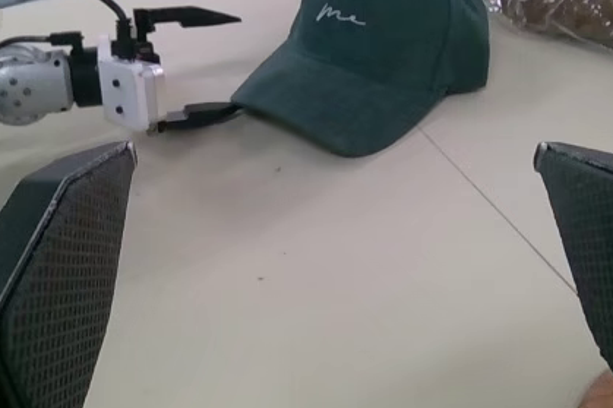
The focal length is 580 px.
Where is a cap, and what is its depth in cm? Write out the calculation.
Pixel: (388, 34)
Endpoints: (301, 8), (444, 96)
Size in pixels = sqrt((444 - 301)^2 + (96 - 8)^2) = 168 px
Actual size ≈ 15.0 cm
Depth = focal length * actual size / size in pixels = 580 * 15.0 / 168 = 51.8 cm
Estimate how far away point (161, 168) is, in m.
0.46
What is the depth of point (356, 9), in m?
0.48
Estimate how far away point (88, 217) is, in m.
0.08
